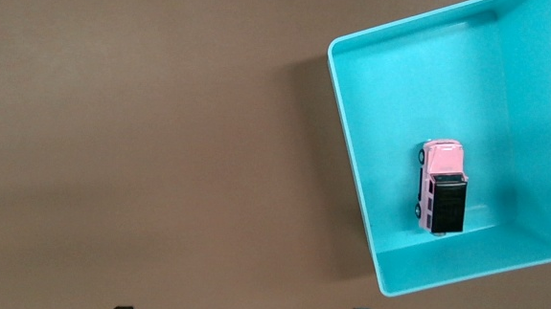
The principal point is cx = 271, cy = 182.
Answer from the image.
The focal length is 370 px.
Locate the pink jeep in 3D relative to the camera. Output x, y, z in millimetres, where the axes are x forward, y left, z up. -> (483, -224, -5)
